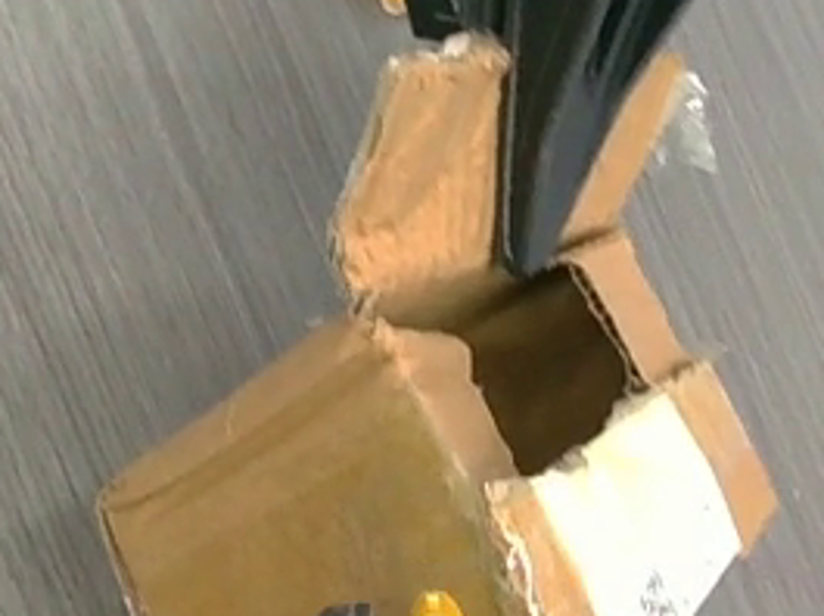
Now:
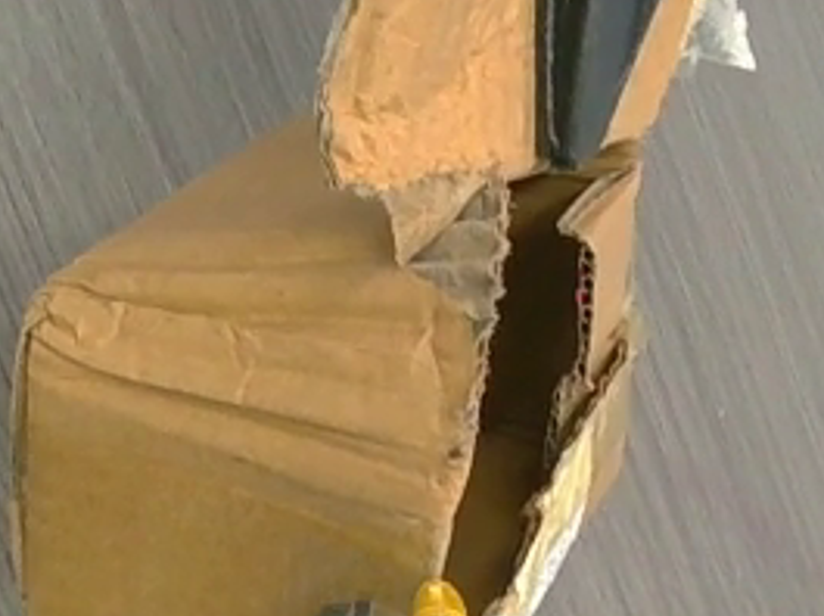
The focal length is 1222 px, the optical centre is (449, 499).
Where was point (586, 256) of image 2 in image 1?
moved
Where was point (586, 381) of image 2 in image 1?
moved
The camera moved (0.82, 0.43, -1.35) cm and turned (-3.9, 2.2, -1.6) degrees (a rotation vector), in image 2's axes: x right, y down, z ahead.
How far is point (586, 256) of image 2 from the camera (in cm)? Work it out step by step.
Match in image 1: it moved, so can't triangulate
Depth ≈ 22.7 cm
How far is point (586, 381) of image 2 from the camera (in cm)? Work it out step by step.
Match in image 1: it moved, so can't triangulate
Depth ≈ 23.5 cm
